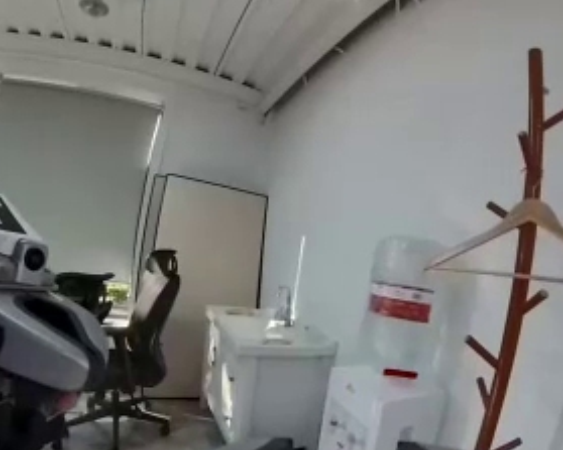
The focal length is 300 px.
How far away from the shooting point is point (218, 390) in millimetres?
1613

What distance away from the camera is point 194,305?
2444mm

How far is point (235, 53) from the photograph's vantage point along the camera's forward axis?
2.684 m

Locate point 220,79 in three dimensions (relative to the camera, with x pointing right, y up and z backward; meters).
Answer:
(-0.647, 1.497, -3.129)

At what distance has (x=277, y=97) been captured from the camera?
118.66 inches

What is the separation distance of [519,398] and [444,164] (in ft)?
2.775

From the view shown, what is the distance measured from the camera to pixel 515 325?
43.5 cm

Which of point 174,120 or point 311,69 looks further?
point 174,120

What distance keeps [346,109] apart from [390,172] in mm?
727

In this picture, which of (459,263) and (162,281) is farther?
(162,281)

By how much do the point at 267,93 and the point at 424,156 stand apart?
2415 mm

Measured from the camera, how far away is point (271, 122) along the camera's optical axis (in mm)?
3339

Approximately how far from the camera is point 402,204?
121.0 centimetres

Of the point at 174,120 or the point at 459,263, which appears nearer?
the point at 459,263

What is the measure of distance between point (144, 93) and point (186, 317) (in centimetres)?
217.3

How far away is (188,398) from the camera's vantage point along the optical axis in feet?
7.221

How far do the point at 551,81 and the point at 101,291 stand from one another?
67.48 inches

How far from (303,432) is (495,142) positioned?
1553 millimetres

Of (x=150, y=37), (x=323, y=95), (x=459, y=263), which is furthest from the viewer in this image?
(x=150, y=37)

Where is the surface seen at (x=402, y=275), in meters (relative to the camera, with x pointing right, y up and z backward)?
(0.352, -0.142, -0.827)

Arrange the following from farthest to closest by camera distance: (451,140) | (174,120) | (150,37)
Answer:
(174,120)
(150,37)
(451,140)

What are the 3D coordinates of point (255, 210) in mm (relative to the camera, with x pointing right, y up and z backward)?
(-240, 131, -2833)

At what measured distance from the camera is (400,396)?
0.707 m
